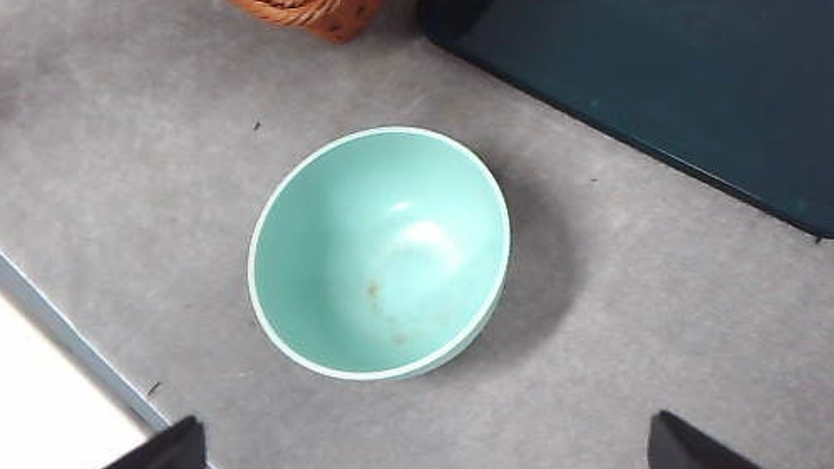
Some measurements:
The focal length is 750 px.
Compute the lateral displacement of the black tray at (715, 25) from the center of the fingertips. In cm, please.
Roughly 14.7 cm to the right.
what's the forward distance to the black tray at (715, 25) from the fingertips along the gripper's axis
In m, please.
It's 0.298 m.
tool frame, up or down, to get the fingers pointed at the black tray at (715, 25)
Shift up.
